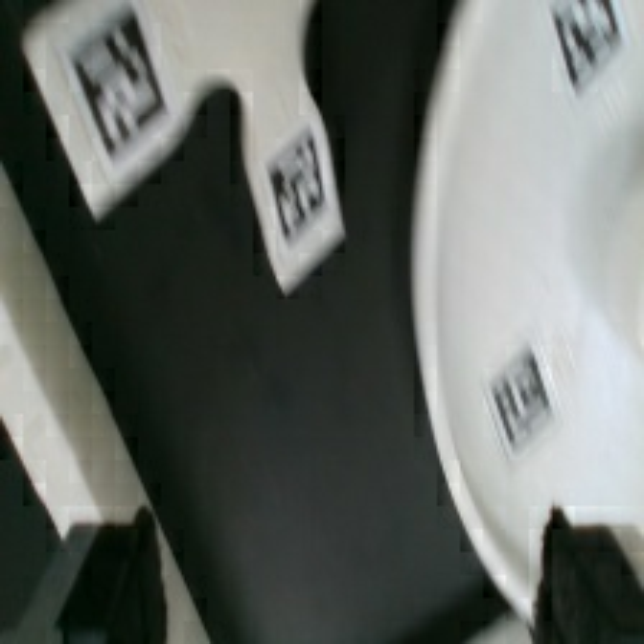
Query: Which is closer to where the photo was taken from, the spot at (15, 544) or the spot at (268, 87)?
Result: The spot at (268, 87) sits closer.
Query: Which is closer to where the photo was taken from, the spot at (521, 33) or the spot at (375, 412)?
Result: The spot at (521, 33) sits closer.
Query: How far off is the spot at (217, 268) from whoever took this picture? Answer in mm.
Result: Around 206 mm.
